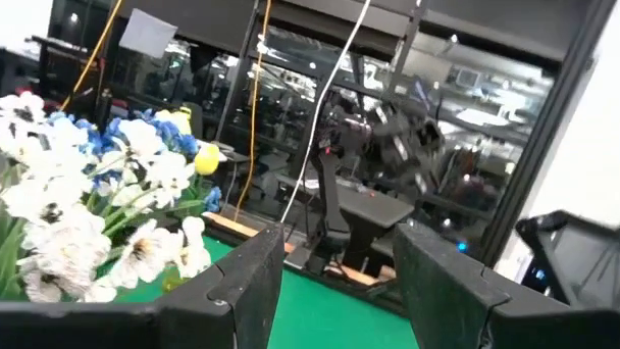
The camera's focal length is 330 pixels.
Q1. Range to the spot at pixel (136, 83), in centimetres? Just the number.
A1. 341.0

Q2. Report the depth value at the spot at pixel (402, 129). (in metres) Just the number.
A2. 0.590

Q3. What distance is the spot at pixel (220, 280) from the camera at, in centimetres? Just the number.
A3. 6.5

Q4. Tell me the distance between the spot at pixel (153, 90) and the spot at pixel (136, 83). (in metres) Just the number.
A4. 0.184

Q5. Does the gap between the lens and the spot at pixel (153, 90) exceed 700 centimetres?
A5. no

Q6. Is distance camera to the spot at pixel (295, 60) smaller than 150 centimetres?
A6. no

